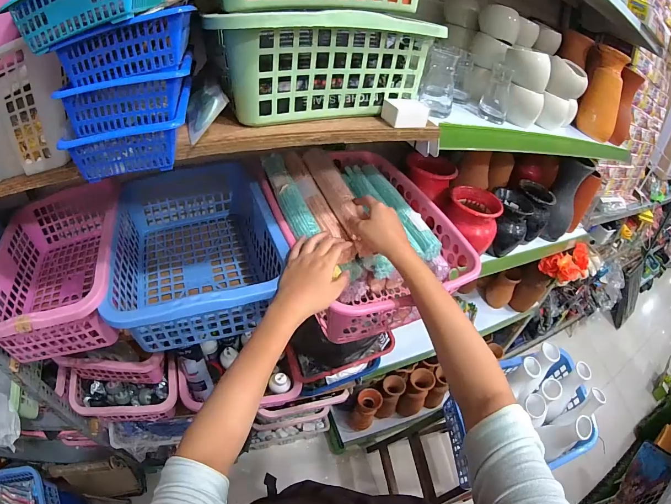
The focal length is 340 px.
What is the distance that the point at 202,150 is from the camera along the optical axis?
34.8 centimetres

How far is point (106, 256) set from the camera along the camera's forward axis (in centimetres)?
45.8

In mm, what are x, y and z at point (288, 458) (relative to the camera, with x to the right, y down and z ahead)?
(-179, 868, 1227)

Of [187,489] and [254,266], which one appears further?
[254,266]

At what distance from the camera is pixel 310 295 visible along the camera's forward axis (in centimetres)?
44.6

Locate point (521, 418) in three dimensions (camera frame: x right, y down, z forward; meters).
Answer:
(0.216, 0.189, 0.311)

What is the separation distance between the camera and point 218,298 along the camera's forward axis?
1.453ft

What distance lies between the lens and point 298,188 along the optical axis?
24.74 inches

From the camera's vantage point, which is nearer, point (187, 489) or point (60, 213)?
point (187, 489)

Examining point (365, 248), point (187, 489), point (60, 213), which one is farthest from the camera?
point (60, 213)

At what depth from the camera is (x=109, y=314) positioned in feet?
1.33

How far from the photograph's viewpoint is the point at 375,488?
1185mm

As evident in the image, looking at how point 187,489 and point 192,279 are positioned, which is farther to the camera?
point 192,279

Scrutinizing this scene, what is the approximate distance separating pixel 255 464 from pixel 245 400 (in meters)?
1.14

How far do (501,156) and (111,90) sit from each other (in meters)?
0.88

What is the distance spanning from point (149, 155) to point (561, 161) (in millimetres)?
1052

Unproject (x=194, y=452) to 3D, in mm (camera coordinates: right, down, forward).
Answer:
(-162, 242, 329)

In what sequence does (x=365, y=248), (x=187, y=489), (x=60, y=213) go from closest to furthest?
(x=187, y=489) → (x=365, y=248) → (x=60, y=213)

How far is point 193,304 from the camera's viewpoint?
1.400 ft

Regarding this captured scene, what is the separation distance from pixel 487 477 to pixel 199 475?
308 mm

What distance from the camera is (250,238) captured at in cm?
72.0

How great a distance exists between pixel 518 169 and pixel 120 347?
1.12m

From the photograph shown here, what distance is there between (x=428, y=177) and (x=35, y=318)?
819mm
